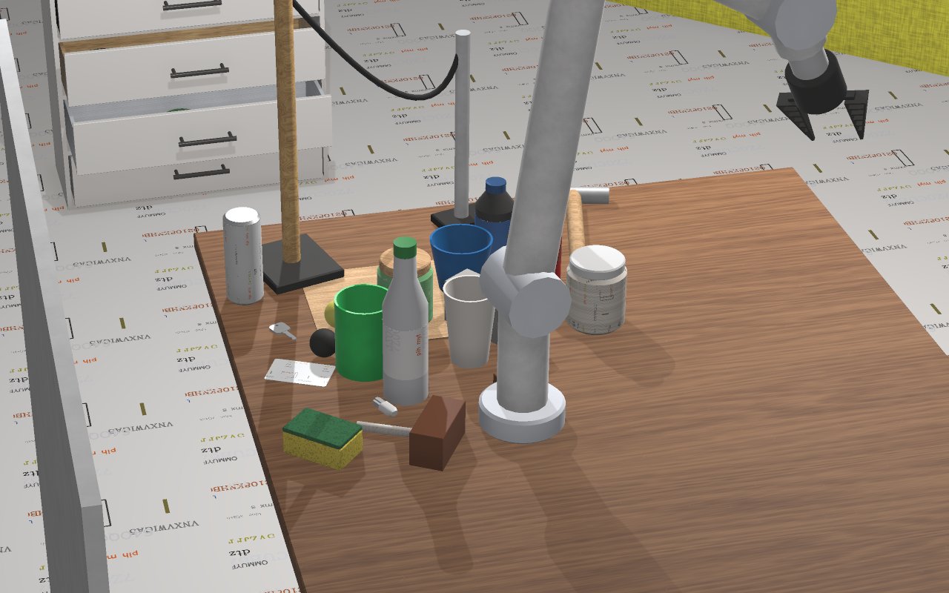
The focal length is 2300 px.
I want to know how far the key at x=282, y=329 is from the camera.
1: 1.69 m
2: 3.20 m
2

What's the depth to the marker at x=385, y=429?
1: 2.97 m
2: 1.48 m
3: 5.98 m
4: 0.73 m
1

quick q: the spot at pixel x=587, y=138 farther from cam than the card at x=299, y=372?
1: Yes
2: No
1

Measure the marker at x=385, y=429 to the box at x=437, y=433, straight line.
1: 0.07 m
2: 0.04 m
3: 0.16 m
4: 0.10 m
4

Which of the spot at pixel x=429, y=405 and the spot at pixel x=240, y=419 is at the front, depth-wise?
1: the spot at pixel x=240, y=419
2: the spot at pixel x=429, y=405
2

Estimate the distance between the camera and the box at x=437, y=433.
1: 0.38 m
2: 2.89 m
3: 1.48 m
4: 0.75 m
2

